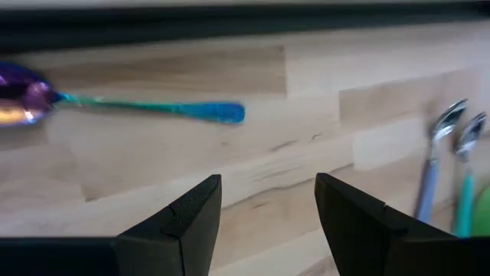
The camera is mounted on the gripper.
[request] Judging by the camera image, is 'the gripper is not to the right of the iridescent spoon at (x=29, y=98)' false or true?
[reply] False.
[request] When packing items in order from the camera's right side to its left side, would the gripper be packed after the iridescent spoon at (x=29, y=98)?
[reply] No.
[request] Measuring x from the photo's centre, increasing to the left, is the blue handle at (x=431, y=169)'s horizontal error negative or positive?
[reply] Negative.
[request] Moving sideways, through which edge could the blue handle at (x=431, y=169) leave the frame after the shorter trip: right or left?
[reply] Right.
